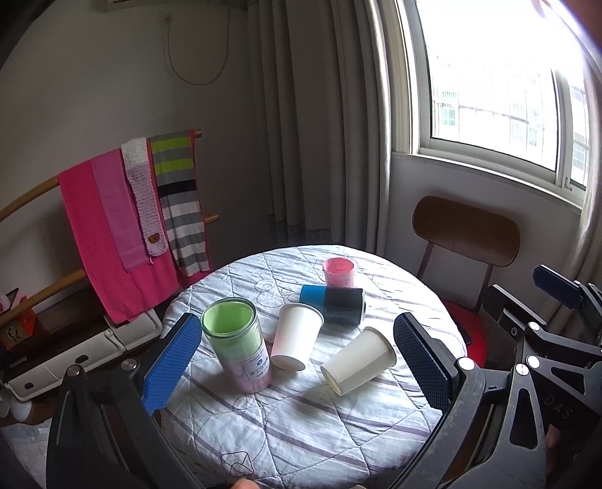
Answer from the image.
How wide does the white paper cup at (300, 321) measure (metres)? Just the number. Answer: 0.059
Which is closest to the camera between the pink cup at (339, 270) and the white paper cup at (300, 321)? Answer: white paper cup
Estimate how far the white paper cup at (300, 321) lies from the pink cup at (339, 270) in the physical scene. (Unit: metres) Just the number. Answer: 0.154
